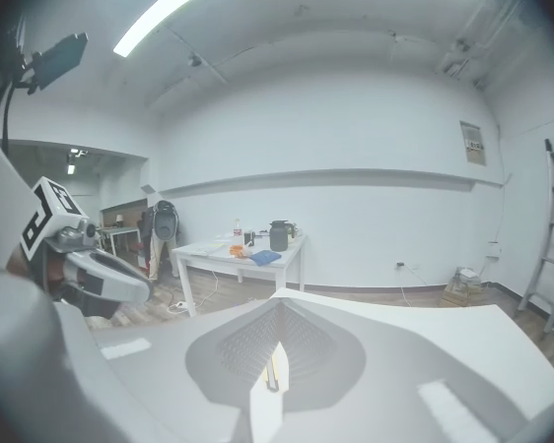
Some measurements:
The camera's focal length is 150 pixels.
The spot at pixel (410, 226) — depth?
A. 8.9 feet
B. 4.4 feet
B

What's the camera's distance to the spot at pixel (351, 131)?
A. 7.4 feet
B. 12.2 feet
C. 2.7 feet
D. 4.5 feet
D

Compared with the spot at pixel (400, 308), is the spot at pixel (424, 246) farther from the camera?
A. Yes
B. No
A

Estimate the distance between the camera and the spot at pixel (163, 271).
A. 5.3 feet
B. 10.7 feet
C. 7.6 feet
C

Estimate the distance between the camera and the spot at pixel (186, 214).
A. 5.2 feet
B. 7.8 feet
B

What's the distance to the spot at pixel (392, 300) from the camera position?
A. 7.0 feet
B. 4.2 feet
B

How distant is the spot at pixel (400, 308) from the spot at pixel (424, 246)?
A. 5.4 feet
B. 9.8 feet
A

